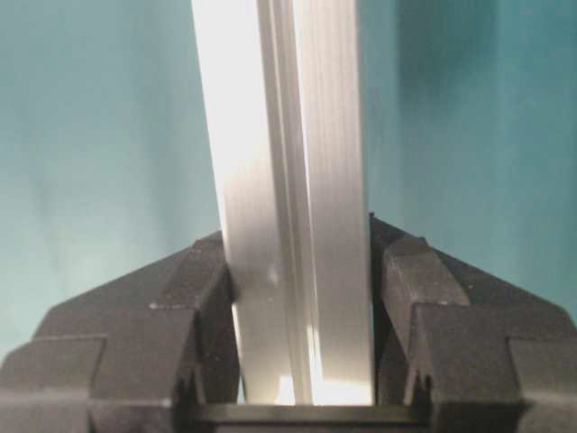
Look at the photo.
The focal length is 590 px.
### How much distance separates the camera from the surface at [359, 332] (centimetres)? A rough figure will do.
12 cm

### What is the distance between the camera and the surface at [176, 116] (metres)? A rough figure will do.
0.34 m

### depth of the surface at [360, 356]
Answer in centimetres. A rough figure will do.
13 cm

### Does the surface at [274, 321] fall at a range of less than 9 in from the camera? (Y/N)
Y

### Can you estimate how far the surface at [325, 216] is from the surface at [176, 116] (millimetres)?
238 mm

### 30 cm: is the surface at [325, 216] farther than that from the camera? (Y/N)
N

